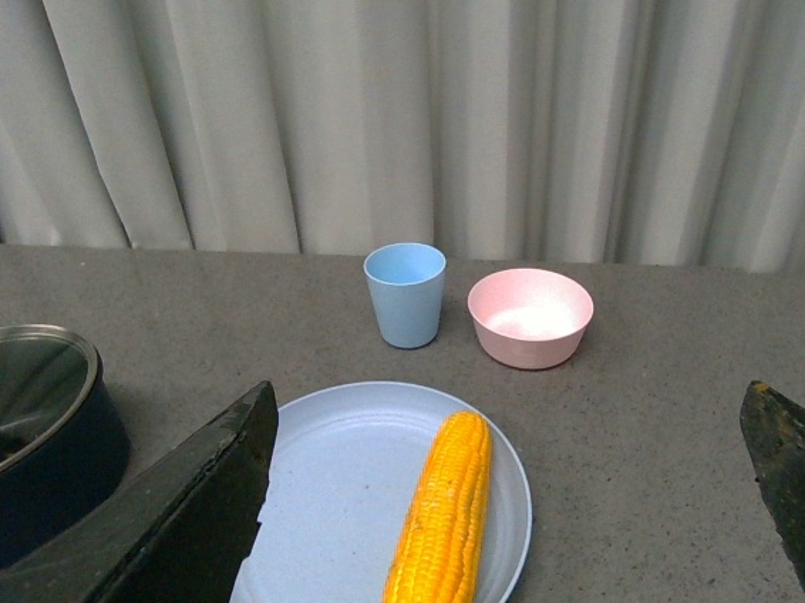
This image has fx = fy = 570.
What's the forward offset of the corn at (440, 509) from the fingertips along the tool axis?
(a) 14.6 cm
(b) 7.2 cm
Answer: a
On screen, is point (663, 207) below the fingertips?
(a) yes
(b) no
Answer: b
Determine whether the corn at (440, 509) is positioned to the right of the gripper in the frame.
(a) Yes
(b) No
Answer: b
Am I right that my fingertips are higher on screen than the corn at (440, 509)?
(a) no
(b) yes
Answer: b
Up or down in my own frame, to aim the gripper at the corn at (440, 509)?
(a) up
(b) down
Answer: b
